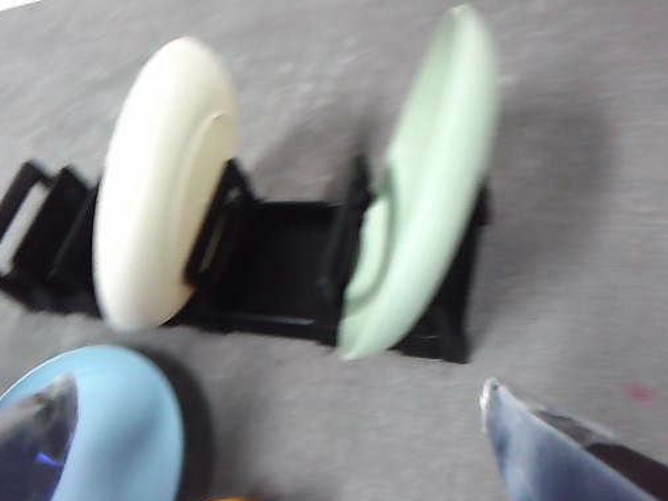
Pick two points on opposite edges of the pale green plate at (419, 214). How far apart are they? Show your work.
True size ≈ 15.8 cm
Edges: (368, 354), (483, 26)
Size in the image = √((483 - 368)² + (354 - 26)²) = 348 px
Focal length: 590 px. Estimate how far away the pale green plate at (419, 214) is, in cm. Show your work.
Depth = focal length × true size / size in the image = 590 × 15.8 / 348 = 26.8 cm
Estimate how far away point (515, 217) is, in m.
0.407
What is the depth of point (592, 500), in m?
0.096
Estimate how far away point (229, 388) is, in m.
0.428
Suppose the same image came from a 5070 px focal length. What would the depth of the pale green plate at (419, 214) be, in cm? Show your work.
Depth = focal length × true size / size in the image = 5070 × 15.8 / 348 = 230.2 cm
